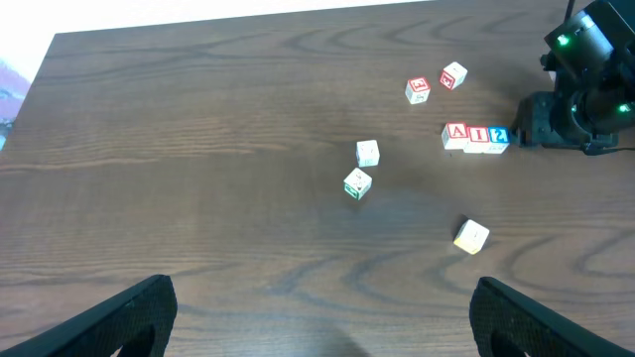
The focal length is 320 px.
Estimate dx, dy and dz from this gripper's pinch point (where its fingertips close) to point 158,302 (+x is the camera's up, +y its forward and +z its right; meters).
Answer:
(-0.001, -0.006, -0.044)

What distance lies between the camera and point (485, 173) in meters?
0.50

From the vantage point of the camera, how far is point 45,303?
1.438 feet

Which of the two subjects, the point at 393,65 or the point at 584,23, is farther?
the point at 393,65

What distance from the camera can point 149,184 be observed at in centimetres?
51.6

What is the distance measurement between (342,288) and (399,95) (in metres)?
0.34

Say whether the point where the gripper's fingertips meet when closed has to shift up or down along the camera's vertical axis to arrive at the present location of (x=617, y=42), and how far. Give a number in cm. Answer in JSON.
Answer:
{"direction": "up", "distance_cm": 15.3}

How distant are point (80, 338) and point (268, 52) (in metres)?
0.65

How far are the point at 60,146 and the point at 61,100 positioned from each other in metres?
0.11

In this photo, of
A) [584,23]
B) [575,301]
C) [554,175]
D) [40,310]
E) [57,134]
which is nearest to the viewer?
[584,23]

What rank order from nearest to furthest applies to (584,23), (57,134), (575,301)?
(584,23)
(575,301)
(57,134)

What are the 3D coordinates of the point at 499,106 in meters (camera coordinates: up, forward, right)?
(0.125, 0.553, 0.310)

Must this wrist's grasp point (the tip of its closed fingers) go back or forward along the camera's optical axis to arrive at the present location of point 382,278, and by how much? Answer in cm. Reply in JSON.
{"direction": "forward", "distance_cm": 33.8}

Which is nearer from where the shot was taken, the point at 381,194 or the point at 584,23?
the point at 584,23

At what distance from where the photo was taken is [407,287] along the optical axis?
0.43 meters

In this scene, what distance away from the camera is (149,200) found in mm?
503

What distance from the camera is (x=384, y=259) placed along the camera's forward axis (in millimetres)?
444

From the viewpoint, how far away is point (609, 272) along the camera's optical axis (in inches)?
16.64

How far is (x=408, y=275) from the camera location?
1.421ft

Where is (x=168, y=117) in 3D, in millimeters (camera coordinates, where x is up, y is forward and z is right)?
(110, 577, -273)

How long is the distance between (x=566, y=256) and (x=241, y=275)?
0.44m

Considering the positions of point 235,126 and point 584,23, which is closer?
point 584,23

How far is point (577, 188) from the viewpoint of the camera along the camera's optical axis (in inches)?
18.82

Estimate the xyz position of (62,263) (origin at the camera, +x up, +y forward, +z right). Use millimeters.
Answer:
(-123, 464, -375)

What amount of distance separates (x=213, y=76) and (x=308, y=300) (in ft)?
1.46

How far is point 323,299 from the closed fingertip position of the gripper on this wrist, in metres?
0.35

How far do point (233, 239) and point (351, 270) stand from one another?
17.5 cm
